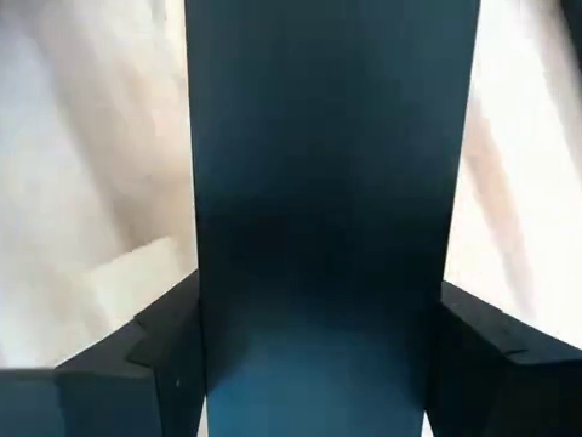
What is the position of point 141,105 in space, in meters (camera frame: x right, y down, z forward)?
(-0.072, -0.055, 0.187)

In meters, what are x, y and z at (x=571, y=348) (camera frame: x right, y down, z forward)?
(0.046, 0.022, 0.068)

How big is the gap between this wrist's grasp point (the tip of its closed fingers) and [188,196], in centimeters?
10.6

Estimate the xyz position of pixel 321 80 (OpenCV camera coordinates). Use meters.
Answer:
(0.005, -0.023, 0.066)

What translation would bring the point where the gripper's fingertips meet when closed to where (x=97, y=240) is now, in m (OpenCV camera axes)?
(-0.094, -0.008, 0.070)

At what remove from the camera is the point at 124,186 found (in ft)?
0.603

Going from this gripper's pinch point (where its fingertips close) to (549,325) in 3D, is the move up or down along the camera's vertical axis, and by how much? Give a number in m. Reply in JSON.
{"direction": "down", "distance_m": 0.056}

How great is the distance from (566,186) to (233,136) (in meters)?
0.309

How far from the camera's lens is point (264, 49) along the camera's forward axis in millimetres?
65

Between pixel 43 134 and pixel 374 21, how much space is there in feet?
0.541

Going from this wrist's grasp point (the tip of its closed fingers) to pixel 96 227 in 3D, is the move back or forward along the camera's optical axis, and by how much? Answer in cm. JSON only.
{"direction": "forward", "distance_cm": 6.9}

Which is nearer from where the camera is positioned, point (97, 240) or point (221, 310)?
point (221, 310)

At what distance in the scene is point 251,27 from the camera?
0.064m

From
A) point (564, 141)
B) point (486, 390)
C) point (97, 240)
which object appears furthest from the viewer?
point (564, 141)

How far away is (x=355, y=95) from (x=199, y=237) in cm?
3.8

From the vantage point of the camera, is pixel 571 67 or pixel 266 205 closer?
pixel 266 205

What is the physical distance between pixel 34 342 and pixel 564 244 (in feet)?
1.103

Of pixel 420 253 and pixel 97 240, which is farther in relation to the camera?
pixel 97 240

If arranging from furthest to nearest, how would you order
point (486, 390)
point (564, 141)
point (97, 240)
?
point (564, 141) > point (97, 240) > point (486, 390)

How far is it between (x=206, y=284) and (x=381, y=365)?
0.040m

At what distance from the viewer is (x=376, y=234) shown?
75 millimetres

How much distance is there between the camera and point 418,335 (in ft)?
0.266

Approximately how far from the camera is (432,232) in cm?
7.5

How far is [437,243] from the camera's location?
76 millimetres

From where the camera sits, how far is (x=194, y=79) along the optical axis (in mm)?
67

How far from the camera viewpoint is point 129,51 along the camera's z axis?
0.604 feet

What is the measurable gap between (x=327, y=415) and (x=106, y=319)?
133mm
